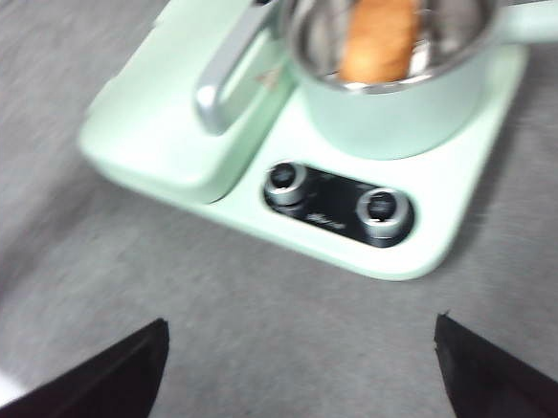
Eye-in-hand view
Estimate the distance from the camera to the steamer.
About 294 millimetres
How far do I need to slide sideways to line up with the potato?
Right 53 millimetres
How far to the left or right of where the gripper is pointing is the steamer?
Right 62 millimetres
